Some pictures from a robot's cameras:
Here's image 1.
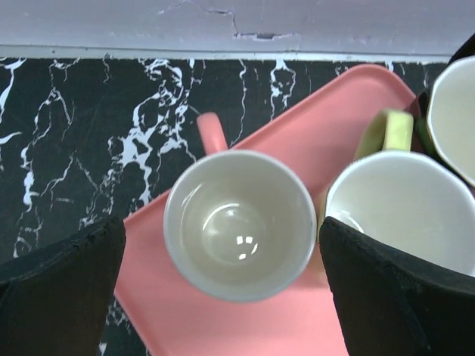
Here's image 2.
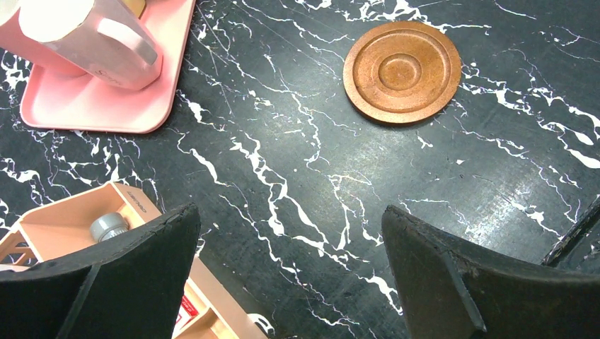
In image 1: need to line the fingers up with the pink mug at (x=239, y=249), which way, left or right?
right
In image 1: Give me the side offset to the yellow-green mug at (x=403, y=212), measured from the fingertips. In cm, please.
10.5 cm right
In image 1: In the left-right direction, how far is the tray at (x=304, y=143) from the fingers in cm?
7.2 cm right
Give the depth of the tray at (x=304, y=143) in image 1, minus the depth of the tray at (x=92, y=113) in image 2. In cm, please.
-8.5 cm
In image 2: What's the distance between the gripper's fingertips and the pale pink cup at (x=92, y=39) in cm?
roughly 25.3 cm
